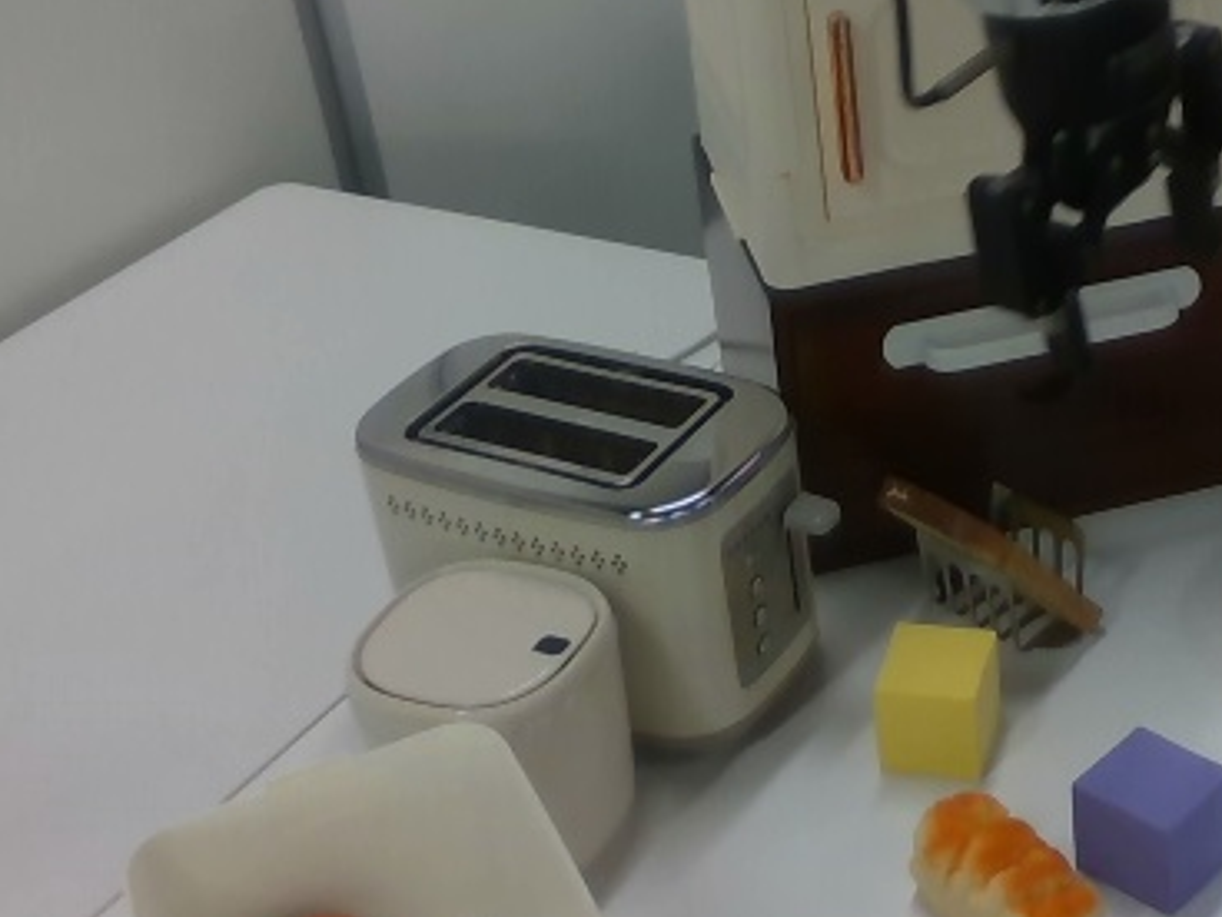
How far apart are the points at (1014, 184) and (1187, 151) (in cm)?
9.8
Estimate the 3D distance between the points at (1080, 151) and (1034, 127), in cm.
2.3
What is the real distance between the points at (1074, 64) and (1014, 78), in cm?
3.0
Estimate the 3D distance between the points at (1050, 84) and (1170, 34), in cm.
5.3
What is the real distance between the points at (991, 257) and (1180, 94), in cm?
13.1
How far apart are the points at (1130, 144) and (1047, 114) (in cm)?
5.5
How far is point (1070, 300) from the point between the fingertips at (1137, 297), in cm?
6.4
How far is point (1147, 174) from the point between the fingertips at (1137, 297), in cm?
6.5
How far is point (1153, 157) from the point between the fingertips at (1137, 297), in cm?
7.1
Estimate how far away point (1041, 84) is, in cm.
80.0
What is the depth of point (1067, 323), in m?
0.863
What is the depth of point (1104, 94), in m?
0.797
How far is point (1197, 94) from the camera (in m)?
0.886
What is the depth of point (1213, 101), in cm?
88.1
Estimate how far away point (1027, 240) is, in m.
0.819
